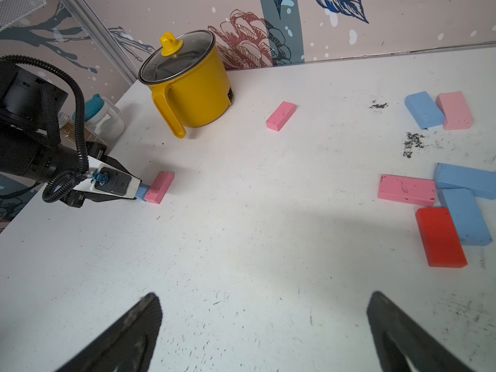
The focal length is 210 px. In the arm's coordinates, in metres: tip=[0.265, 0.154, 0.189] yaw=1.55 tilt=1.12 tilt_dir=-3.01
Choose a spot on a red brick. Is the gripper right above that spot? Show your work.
Red brick: pixel (440, 236)
Spot straight below the gripper: (310, 330)
Gap right in the image ≈ 0.152 m
Gap up in the image ≈ 0.081 m
Image right, in the arm's axes = (cos(yaw), sin(yaw)) = (cos(1.55), sin(1.55)) = (0.021, 1.000)
Image up, in the arm's axes = (-sin(yaw), cos(yaw)) = (-1.000, 0.021)
Move = gap right × image right + gap up × image up = 0.152 × (0.021, 1.000) + 0.081 × (-1.000, 0.021) = (-0.078, 0.154) m
New position = tip + move = (0.265, 0.154) + (-0.078, 0.154) = (0.187, 0.308) m
Distance to move = √((-0.078)² + 0.154²) = 0.173 m
Lined up (within 0.02 m)? 0.173 ≥ 0.02, so no
